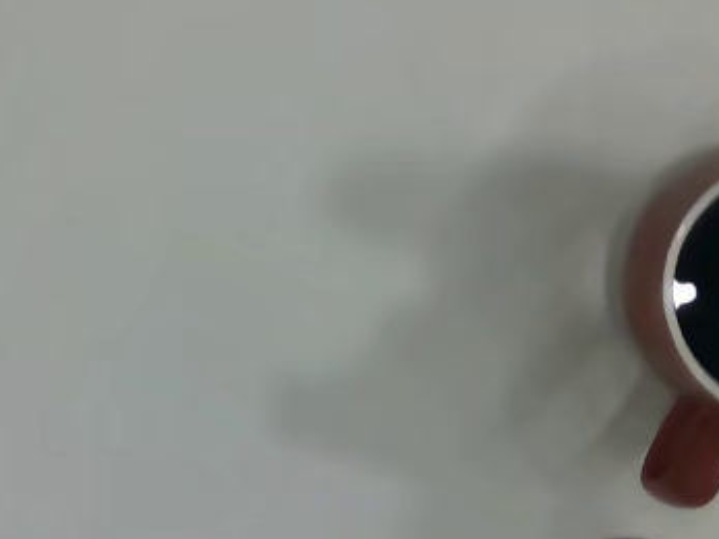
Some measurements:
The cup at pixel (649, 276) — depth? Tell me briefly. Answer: The cup at pixel (649, 276) sits 0.397 m from the camera.
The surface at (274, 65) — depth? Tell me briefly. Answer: The surface at (274, 65) sits 0.472 m from the camera.
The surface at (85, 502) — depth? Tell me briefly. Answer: The surface at (85, 502) sits 0.490 m from the camera.
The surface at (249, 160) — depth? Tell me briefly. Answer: The surface at (249, 160) sits 0.475 m from the camera.
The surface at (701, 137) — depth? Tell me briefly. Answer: The surface at (701, 137) sits 0.458 m from the camera.
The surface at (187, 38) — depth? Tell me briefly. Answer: The surface at (187, 38) sits 0.475 m from the camera.
